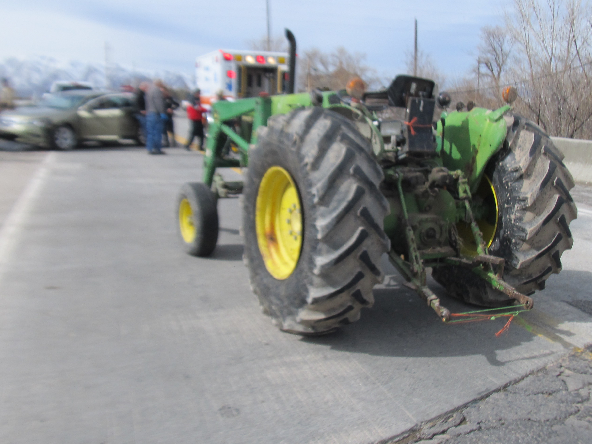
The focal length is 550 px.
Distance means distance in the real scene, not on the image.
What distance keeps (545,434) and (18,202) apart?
26.4 feet

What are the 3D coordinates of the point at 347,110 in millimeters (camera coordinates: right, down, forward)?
(379, -822, 4057)

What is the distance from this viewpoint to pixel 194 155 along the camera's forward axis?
15.4 meters

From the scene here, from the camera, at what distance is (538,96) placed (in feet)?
49.7

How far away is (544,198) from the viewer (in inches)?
147

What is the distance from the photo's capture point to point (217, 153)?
21.0 feet

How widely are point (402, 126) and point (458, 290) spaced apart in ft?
4.68

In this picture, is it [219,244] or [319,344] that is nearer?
[319,344]

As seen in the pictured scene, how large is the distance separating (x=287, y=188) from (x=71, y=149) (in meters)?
13.1

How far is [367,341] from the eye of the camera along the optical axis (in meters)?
3.84

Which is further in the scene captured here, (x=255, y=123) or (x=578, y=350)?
(x=255, y=123)

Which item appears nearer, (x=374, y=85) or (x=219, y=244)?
(x=219, y=244)

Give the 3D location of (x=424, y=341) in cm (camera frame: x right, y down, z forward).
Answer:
(91, 84, 384)

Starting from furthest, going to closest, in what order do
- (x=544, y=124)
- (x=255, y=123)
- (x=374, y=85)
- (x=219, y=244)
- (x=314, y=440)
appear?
(x=544, y=124) → (x=374, y=85) → (x=219, y=244) → (x=255, y=123) → (x=314, y=440)

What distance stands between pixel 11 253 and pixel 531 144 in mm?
5160

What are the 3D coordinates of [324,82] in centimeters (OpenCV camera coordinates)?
(155, -764, 3029)

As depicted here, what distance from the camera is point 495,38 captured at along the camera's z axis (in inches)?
809

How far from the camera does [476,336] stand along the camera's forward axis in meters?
3.91

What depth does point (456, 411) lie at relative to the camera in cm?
297

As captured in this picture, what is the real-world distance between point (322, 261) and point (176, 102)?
1418cm

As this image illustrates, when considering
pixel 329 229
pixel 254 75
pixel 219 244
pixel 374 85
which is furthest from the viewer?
pixel 254 75

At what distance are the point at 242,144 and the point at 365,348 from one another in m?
2.68

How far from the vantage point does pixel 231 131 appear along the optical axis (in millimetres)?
5942
